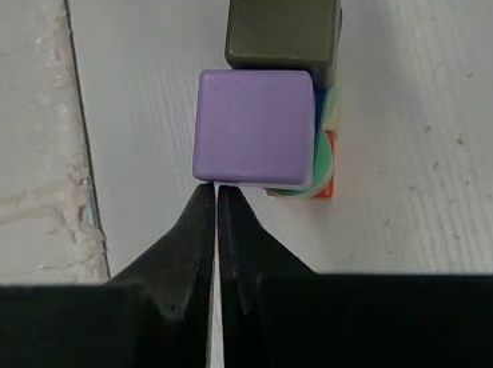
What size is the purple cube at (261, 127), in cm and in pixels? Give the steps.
Actual span ≈ 3.0 cm
Endpoints: (196, 124), (314, 131)
Span in the image = √((314 − 196)² + (131 − 124)²) = 118 px
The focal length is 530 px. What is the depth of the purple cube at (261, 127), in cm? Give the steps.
Distance = focal length × actual span / span in the image = 530 × 3.0 / 118 = 13.5 cm
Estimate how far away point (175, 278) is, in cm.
8.2
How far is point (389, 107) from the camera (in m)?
0.260
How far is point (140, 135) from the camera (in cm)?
28.2
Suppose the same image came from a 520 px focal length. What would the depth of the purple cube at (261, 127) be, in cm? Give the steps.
Distance = focal length × actual span / span in the image = 520 × 3.0 / 118 = 13.2 cm
